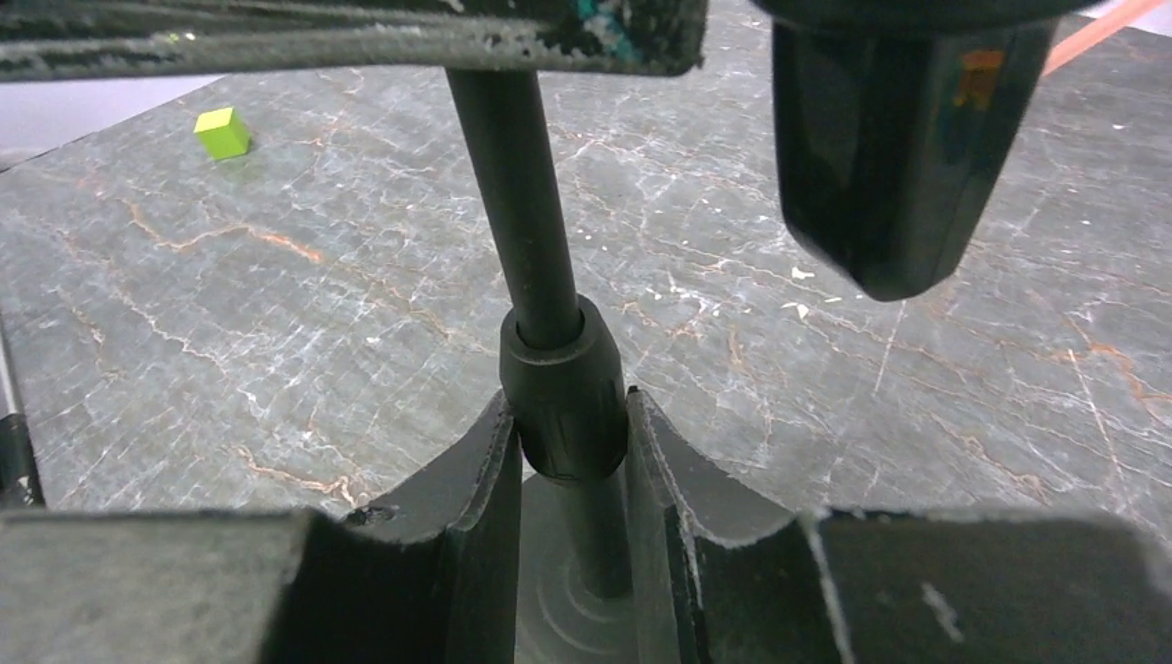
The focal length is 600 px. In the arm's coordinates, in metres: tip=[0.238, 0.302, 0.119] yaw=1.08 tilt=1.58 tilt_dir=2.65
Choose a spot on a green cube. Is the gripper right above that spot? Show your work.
Green cube: pixel (221, 132)
Spot straight below the gripper: (604, 555)
Error right in the picture ≈ -0.268 m
Error up in the picture ≈ 0.299 m
Picture right, in the arm's axes = (cos(yaw), sin(yaw)) = (cos(1.08), sin(1.08)) = (0.471, 0.882)
Picture up, in the arm's axes = (-sin(yaw), cos(yaw)) = (-0.882, 0.471)
Move = error right × picture right + error up × picture up = -0.268 × (0.471, 0.882) + 0.299 × (-0.882, 0.471) = (-0.390, -0.096) m
Target = tip + move = (0.238, 0.302) + (-0.390, -0.096) = (-0.152, 0.206) m
Length of the move = √((-0.390)² + (-0.096)²) = 0.402 m
Lined up (within 0.02 m)? 0.402 ≥ 0.02, so no
